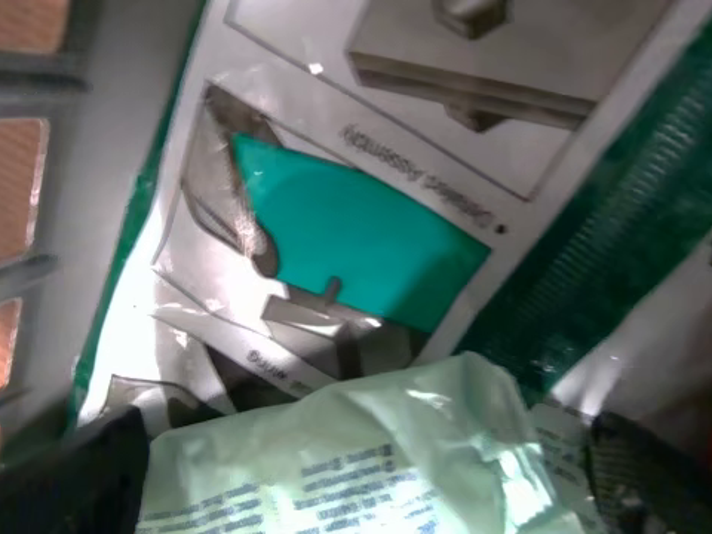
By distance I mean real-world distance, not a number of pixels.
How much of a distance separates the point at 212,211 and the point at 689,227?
75mm

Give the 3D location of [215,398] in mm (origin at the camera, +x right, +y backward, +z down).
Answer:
(-28, -99, 27)

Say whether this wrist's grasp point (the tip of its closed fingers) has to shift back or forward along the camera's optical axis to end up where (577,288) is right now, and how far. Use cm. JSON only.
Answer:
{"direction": "back", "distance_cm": 2.0}

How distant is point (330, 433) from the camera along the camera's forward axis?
83mm

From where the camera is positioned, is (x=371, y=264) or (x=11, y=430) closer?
(x=371, y=264)

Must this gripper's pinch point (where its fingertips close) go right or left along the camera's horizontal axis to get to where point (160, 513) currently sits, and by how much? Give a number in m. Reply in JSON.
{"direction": "left", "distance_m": 0.039}

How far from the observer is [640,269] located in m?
0.072

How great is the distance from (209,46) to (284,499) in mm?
75

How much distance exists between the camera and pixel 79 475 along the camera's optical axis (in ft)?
0.241

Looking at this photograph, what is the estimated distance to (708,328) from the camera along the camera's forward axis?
74 mm

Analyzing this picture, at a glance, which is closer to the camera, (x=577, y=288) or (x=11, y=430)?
(x=577, y=288)

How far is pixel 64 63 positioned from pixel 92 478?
6.4 cm

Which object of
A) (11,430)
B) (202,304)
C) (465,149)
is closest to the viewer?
(465,149)

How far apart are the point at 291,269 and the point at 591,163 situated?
0.050m

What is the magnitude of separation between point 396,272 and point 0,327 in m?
0.075

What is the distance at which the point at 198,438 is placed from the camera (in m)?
0.093

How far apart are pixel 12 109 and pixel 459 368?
7.8cm

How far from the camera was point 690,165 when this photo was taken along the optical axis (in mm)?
65

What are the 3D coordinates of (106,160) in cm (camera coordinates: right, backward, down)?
(-4.3, -8.5, -1.8)

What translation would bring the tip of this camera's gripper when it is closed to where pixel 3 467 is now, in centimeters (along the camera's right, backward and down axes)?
(-8.7, -2.2, 1.4)

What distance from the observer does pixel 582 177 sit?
68 millimetres

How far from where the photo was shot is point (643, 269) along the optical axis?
0.072 meters

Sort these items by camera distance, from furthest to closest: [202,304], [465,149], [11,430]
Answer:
[11,430] → [202,304] → [465,149]

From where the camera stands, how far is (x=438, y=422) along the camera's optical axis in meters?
0.079

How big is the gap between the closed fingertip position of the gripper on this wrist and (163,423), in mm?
46

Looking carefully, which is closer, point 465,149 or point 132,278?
point 465,149

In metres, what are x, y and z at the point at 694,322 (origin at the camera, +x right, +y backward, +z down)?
(0.054, -0.074, 0.009)
